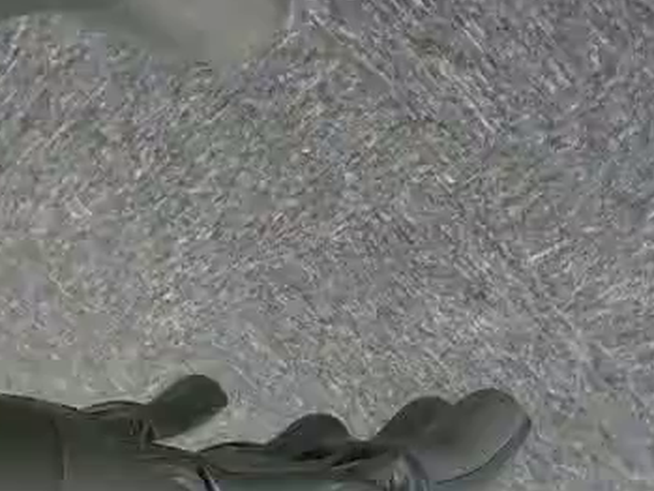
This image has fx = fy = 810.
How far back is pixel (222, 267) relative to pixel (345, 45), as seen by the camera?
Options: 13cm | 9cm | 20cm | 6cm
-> 20cm
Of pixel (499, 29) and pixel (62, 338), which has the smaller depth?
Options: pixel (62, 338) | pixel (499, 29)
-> pixel (499, 29)
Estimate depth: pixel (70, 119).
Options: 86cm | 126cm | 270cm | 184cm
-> 86cm
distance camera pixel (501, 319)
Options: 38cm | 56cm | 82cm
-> 82cm
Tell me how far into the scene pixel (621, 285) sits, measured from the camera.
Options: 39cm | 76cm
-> 76cm
